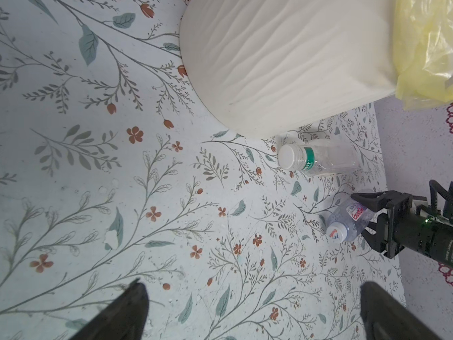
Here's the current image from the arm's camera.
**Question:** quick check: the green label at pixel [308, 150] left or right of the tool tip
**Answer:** Right.

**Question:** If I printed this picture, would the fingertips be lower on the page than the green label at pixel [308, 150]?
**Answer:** Yes.

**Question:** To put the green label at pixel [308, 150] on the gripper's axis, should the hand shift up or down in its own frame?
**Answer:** Down.

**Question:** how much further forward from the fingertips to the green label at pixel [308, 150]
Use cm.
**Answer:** Around 28.3 centimetres.

